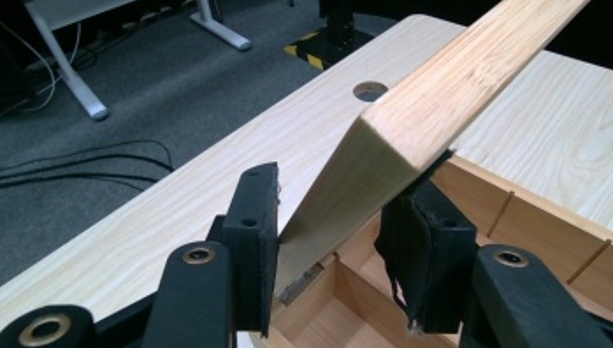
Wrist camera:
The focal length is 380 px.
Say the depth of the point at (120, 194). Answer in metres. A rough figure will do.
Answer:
1.28 m.
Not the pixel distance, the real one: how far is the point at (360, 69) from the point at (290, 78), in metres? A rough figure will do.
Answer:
1.18 m.
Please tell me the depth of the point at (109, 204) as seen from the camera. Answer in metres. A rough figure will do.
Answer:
1.25 m.
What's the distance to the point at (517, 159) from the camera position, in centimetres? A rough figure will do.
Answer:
44 cm.
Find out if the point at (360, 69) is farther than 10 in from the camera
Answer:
Yes.
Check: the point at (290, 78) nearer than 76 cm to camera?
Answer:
No.
